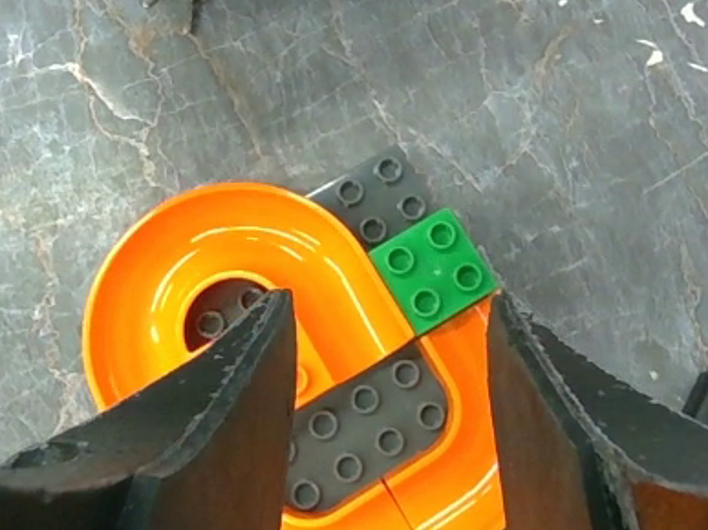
- the green brick, width
Measure in cm.
- 3.0 cm.
- Let me know the depth of the green brick. Measure in cm.
- 25.7 cm.
